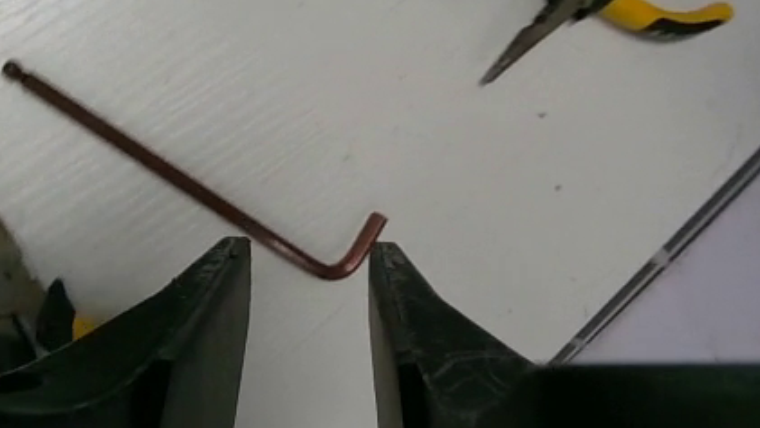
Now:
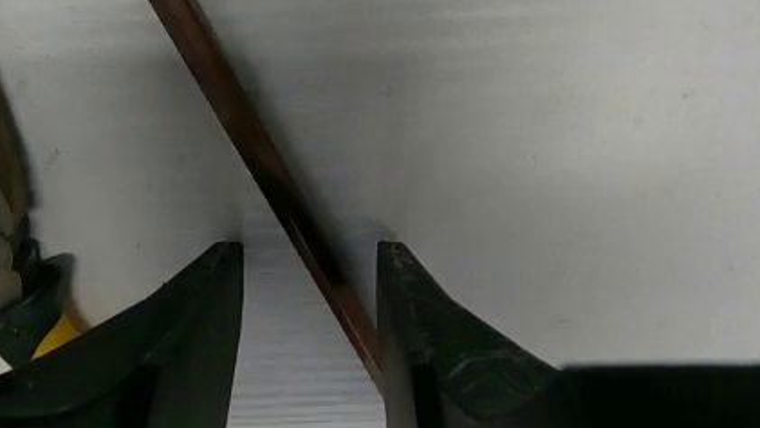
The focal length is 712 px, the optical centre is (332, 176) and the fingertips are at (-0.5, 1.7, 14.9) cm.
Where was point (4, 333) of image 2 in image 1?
[46, 330]
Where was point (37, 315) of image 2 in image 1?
[62, 308]
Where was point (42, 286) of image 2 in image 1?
[56, 289]
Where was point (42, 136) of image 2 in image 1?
[10, 203]
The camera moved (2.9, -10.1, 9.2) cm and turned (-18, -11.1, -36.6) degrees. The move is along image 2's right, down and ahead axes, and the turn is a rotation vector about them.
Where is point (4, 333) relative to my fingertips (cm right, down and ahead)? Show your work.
Same point in image 1: (46, 330)
Lens distortion: small
Without the rotation = (46, 330) rotated by (18, 11.1, 36.6) degrees = (220, -35)
Shift in y = -35 − 333 = -368 px
Pixels from centre = -35 − 176 = -211 px
Depth = (focal length × move down − pixels from centre × move ahead) / shift = (712 × (-10.1) − (-211) × 9.2) / (-368) = (-7191.2 − (-1941.2)) / (-368) = -5250 / (-368) = 14.3 cm
Right of the camera = (x − centre x) × depth / focal length = (4 − 332) × 14.3 / 712 = -6.6 cm
Down from the camera = (y − centre y) × depth / focal length = (333 − 176) × 14.3 / 712 = 3.2 cm
Offset = (right, down, depth) − fingertips = (-6.6, 3.2, 14.3) − (-0.5, 1.7, 14.9) = (-6.1, 1.5, -0.6) cm
Is that point where the fingertips would close? no
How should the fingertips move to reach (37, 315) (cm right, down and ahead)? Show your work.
Same point in image 1: (62, 308)
Lens distortion: small
Without the rotation = (62, 308) rotated by (18, 11.1, 36.6) degrees = (243, -44)
Shift in y = -44 − 315 = -359 px
Pixels from centre = -44 − 176 = -220 px
Depth = (focal length × move down − pixels from centre × move ahead) / shift = (712 × (-10.1) − (-220) × 9.2) / (-359) = (-7191.2 − (-2024)) / (-359) = -5167.2 / (-359) = 14.4 cm
Right of the camera = (x − centre x) × depth / focal length = (37 − 332) × 14.4 / 712 = -6.0 cm
Down from the camera = (y − centre y) × depth / focal length = (315 − 176) × 14.4 / 712 = 2.8 cm
Offset = (right, down, depth) − fingertips = (-6.0, 2.8, 14.4) − (-0.5, 1.7, 14.9) = (-5.5, 1.1, -0.5) cm
Is that point where the fingertips would close? no
